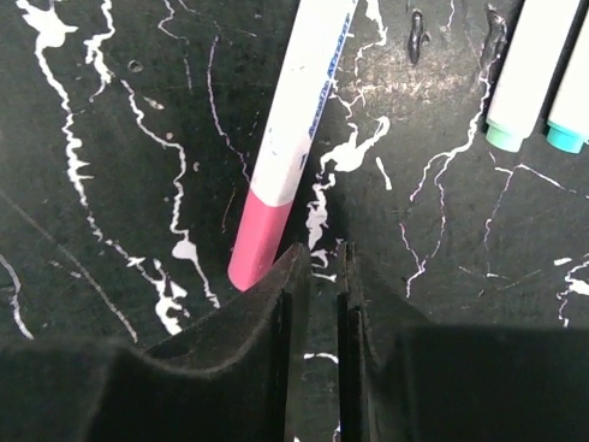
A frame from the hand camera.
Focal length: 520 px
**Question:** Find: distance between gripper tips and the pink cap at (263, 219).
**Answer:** 2.0 centimetres.

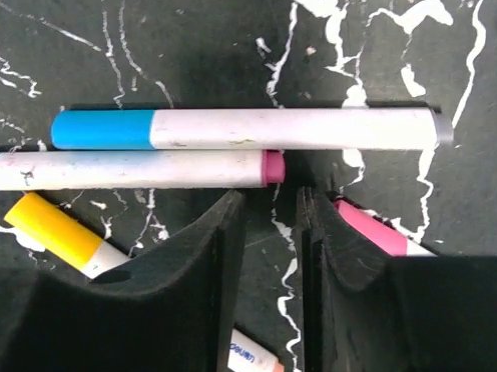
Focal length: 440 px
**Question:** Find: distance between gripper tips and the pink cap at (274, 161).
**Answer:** 1.6 centimetres.

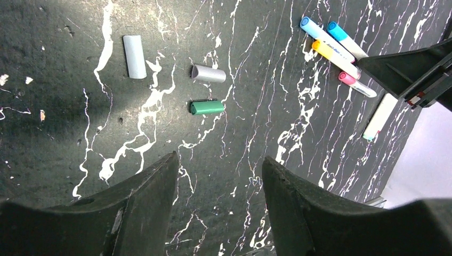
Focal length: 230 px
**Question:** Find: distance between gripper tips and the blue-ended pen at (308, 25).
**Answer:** 19.2 centimetres.

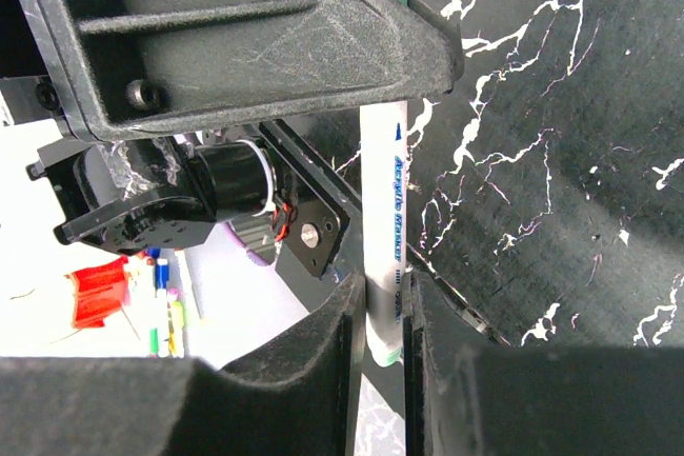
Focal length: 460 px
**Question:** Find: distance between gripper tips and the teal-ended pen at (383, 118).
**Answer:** 5.6 centimetres.

